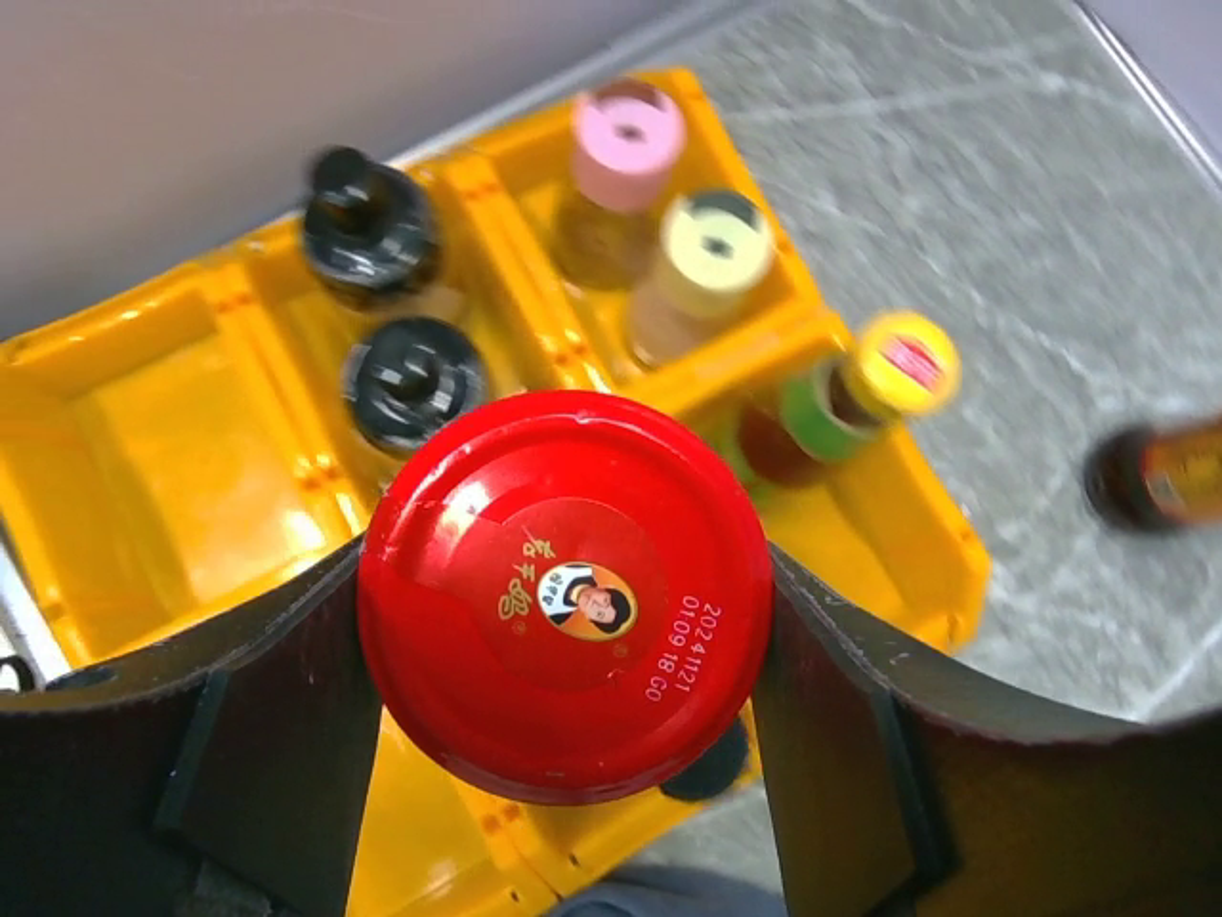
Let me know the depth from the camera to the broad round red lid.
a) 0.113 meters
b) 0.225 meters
a
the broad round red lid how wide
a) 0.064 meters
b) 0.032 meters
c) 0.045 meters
a
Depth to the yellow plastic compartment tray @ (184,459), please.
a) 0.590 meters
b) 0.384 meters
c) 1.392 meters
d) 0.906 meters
b
